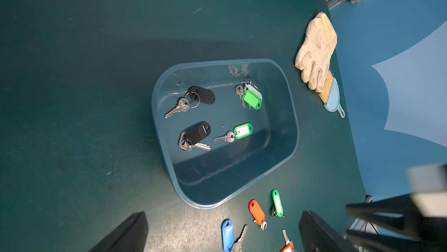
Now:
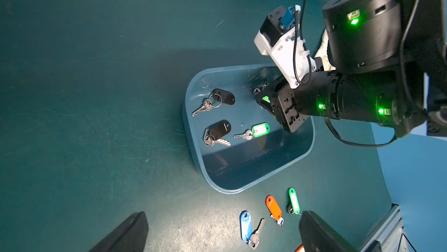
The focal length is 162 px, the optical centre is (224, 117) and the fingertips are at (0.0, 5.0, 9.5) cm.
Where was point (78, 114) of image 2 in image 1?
[8, 121]
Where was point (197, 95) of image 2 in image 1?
[170, 94]
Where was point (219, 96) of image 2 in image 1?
[197, 94]
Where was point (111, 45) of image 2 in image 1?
[55, 31]
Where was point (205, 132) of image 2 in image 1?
[181, 136]
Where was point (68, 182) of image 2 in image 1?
out of view
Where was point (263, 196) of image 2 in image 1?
[246, 201]
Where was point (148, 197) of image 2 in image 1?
[111, 217]
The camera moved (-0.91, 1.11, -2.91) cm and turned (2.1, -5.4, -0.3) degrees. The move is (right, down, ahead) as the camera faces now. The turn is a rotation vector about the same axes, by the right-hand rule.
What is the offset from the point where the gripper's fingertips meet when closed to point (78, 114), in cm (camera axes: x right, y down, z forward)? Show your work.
Match in image 1: (8, 121)
Lens distortion: small
Without the rotation = (8, 121) rotated by (-2.1, 5.4, 0.3) degrees = (46, 125)
Shift in x = 46 − 78 = -32 px
Pixels from centre = 46 − 224 = -178 px
Depth = (focal length × move right − pixels from centre × move ahead) ÷ shift = (162 × (-0.91) − (-178) × (-2.91)) ÷ (-32) = (-147.42 − 517.98) ÷ (-32) = -665.4 ÷ (-32) = 20.8 cm
Right of the camera = (x − centre x) × depth ÷ focal length = (78 − 224) × 20.8 ÷ 162 = -18.7 cm
Down from the camera = (y − centre y) × depth ÷ focal length = (114 − 117) × 20.8 ÷ 162 = -0.4 cm
Offset = (right, down, depth) − fingertips = (-18.7, -0.4, 20.8) − (0.0, 5.0, 9.5) = (-18.7, -5.4, 11.3) cm
Between the fingers? no
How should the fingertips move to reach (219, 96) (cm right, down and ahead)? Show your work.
Match in image 1: (197, 94)
Lens distortion: small
Without the rotation = (197, 94) rotated by (-2.1, 5.4, 0.3) degrees = (213, 100)
Shift in x = 213 − 219 = -6 px, too small to triangulate
Depth ≈ 29.2 cm
Right of the camera ≈ -0.8 cm
Down from the camera ≈ -3.6 cm
Offset = (right, down, depth) − fingertips = (-0.8, -3.6, 29.2) − (0.0, 5.0, 9.5) = (-0.8, -8.6, 19.7) cm
Between the fingers? no
